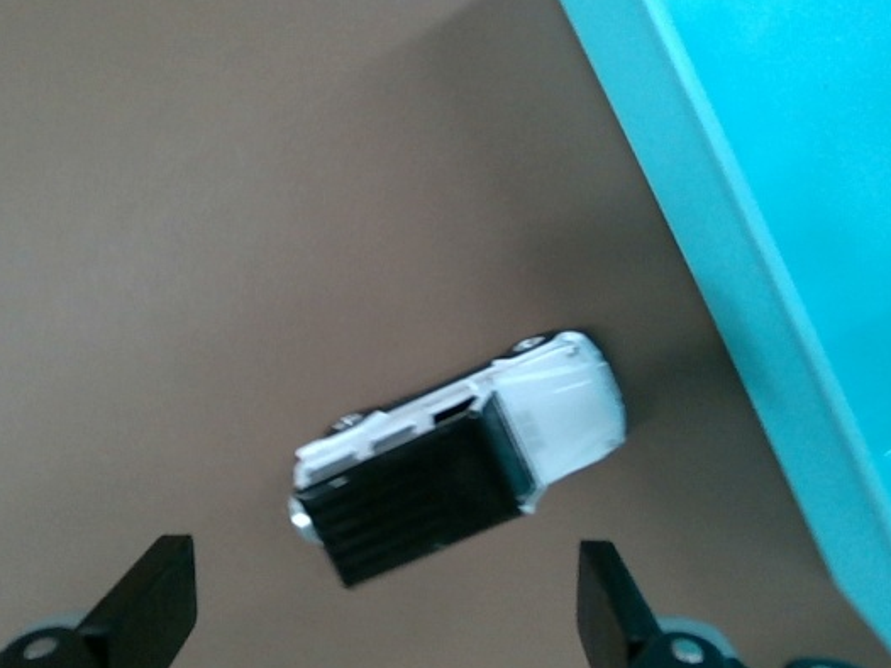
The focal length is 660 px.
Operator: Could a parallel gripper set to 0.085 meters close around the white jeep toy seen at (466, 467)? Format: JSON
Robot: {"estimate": true}
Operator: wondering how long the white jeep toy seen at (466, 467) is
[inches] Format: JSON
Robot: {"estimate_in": 5.6}
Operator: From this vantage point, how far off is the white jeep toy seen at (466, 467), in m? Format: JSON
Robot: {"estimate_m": 0.227}
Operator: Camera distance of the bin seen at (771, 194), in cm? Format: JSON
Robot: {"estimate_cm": 25.3}
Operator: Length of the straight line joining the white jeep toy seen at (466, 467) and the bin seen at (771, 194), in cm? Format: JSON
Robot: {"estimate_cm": 15.8}
